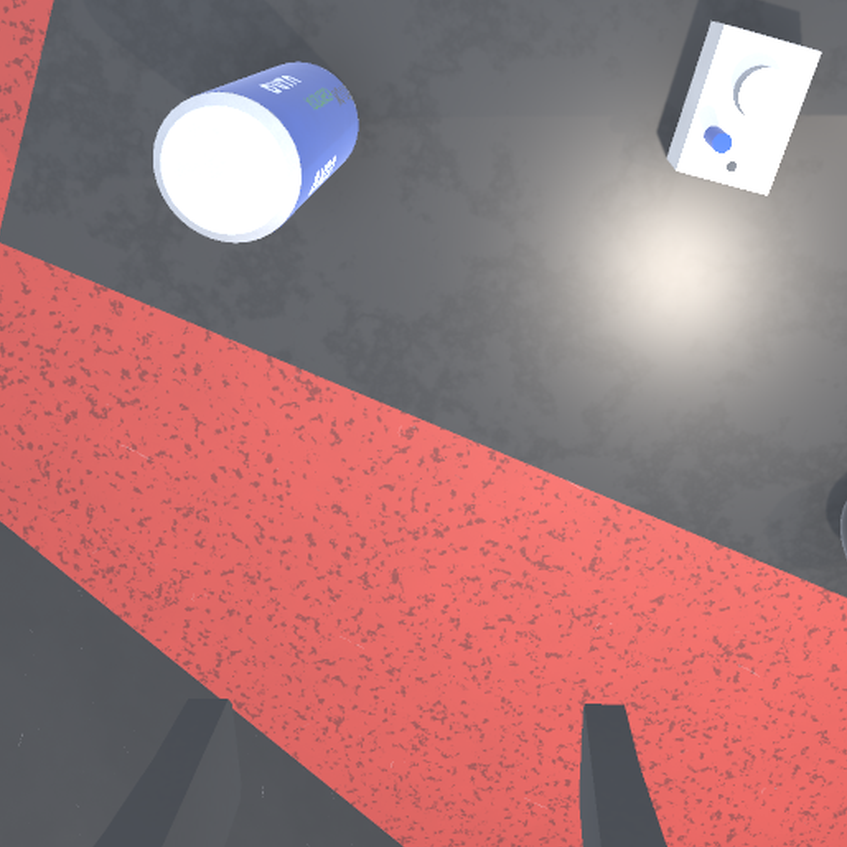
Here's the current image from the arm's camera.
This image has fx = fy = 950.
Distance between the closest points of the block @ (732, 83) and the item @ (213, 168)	149 millimeters
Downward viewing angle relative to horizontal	64°
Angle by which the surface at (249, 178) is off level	0°
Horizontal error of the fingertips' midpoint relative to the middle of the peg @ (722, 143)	95 millimeters
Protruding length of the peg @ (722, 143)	22 millimeters
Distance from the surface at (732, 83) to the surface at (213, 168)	225 millimeters
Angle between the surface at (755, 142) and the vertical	90°
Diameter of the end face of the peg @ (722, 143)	8 millimeters
